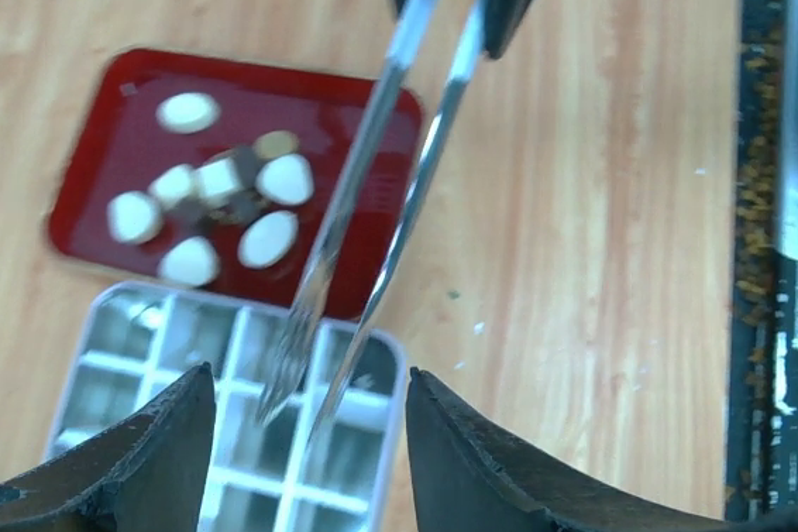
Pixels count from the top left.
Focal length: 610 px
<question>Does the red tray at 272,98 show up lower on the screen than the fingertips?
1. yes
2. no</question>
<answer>2</answer>
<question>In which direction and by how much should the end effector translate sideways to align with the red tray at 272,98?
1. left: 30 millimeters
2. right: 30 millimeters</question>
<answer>1</answer>
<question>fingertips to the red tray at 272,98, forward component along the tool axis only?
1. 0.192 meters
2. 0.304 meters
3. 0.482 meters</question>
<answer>2</answer>
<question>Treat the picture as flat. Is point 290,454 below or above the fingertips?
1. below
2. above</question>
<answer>1</answer>
